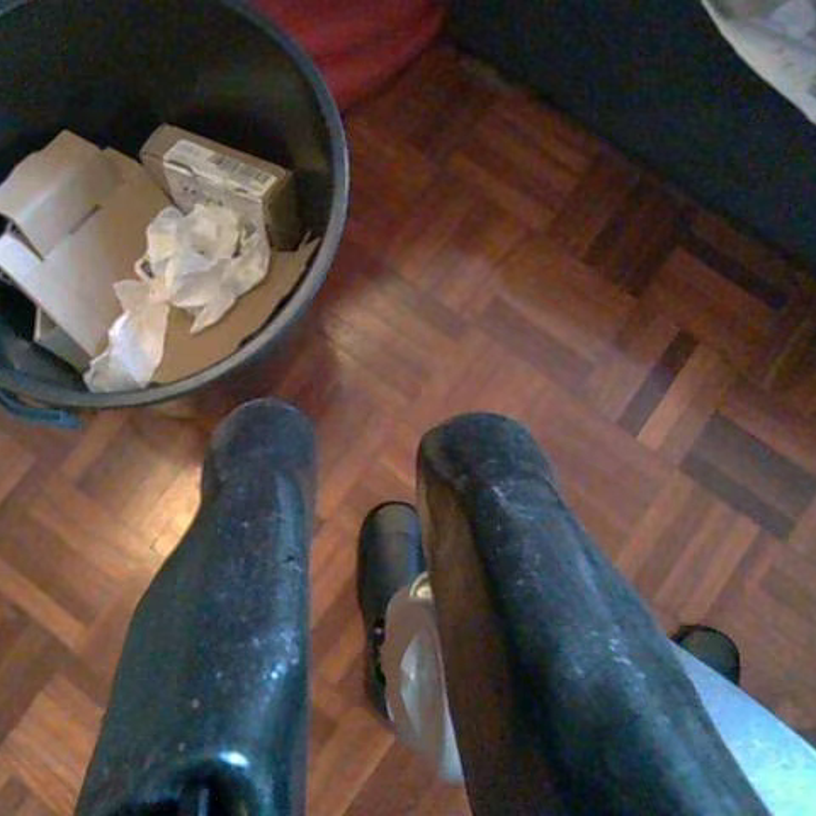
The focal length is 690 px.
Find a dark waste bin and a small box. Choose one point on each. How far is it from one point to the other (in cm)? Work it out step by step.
Dark waste bin: pixel (16, 55), depth ≈ 47.4 cm
Small box: pixel (201, 170), depth ≈ 55.6 cm
Difference in the image plane ≈ 12.6 cm
Depth difference = 55.6 - 47.4 = 8.2 cm
Total distance = √(difference in the image plane² + depth difference²) = √(12.6² + 8.2²) = 15.0 cm
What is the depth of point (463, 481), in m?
0.080
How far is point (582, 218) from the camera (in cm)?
69.8
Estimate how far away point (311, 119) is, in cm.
46.1
